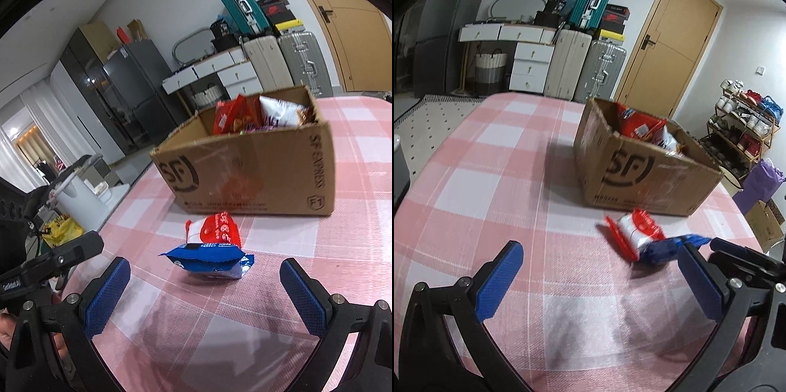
Range to the shoe rack at <747, 126>?
1. 63.9 centimetres
2. 31.1 centimetres
3. 131.1 centimetres
4. 269.1 centimetres
Answer: 3
Range to the wooden door at <665, 54>?
1. 416.4 centimetres
2. 206.5 centimetres
3. 293.2 centimetres
4. 591.2 centimetres
Answer: 2
Range to the spot at pixel <676, 177>?
1. 16.4 centimetres
2. 10.4 centimetres
3. 25.8 centimetres
Answer: 3
Range to the spot at pixel <602, 89>?
1. 410.9 centimetres
2. 194.2 centimetres
3. 91.8 centimetres
Answer: 2
Range to the spot at pixel <661, 277>?
1. 9.1 centimetres
2. 24.2 centimetres
3. 5.6 centimetres
4. 14.9 centimetres
Answer: 2
Range to the spot at pixel <644, 167>?
1. 24.2 centimetres
2. 16.7 centimetres
3. 35.0 centimetres
Answer: 1
How far off is the spot at pixel <681, 43> from whoever took this picture?
1. 326.9 centimetres
2. 190.2 centimetres
Answer: 2
In three-dimensional space, how far apart are the shoe rack at <747, 126> and the wooden door at <665, 54>?
1. 40.2 centimetres
2. 353.0 centimetres
3. 82.9 centimetres
4. 171.1 centimetres
Answer: 4
